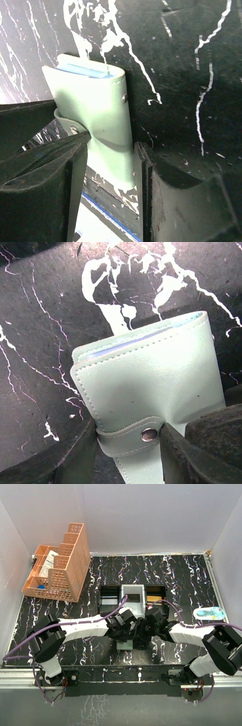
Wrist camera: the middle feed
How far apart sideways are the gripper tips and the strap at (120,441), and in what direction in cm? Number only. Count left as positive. 0.5
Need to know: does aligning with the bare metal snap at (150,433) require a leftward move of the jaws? No.
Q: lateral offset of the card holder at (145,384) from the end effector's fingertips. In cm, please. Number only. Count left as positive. -0.9
